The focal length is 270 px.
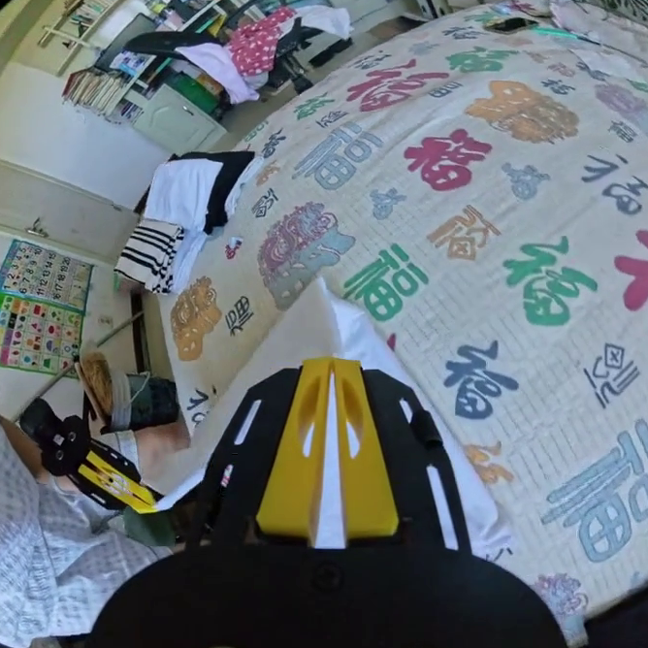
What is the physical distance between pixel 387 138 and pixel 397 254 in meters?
0.21

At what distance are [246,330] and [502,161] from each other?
42.9 centimetres

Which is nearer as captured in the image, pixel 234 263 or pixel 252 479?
pixel 252 479

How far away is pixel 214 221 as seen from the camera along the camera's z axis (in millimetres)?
520

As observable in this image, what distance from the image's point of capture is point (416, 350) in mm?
270

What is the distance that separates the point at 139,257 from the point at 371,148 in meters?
0.55

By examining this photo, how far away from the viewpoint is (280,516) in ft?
0.18

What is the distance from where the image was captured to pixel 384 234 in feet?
1.08

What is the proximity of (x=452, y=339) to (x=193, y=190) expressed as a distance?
53.3cm

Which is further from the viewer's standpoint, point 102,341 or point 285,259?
point 102,341

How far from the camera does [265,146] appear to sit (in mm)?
533

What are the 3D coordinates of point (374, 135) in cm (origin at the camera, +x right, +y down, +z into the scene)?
(7.8, -30.4, 37.9)

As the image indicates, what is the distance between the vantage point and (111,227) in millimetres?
1794

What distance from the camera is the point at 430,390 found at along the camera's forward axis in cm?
25.2

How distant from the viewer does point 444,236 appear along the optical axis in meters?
0.29

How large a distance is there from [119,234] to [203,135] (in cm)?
104.8

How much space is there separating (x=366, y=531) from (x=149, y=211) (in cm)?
73.8

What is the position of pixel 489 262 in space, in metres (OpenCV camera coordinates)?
(0.172, -0.070, 0.253)

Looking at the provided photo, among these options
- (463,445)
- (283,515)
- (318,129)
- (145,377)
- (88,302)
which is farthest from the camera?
(88,302)

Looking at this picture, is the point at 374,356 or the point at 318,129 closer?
the point at 374,356

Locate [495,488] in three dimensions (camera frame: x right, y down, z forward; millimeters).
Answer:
(164, 150, 194)

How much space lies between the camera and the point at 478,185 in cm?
28.0

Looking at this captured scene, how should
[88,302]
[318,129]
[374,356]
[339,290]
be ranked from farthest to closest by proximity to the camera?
[88,302] > [318,129] > [339,290] > [374,356]
